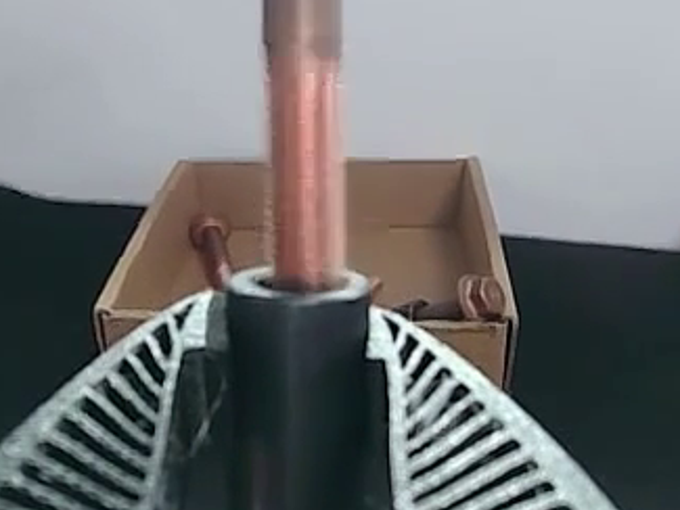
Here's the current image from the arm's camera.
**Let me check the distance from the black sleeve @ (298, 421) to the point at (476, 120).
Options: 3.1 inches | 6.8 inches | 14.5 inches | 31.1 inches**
14.5 inches

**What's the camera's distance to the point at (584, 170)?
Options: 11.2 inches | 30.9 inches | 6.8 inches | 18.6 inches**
18.6 inches

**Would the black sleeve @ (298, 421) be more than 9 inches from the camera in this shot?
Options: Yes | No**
No

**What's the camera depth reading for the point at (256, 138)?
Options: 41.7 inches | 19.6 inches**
19.6 inches

